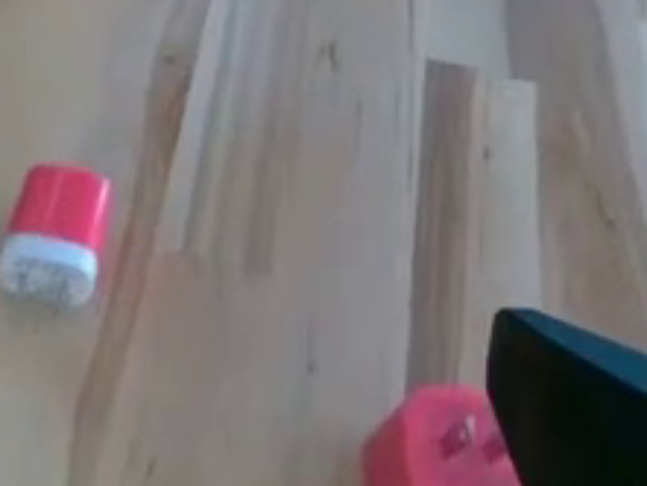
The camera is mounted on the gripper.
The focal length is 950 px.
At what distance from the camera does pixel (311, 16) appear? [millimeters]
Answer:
That's 386 millimeters.
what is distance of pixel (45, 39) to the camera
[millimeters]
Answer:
It's 346 millimeters away.
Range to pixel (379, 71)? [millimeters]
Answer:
It's roughly 379 millimeters from the lens.
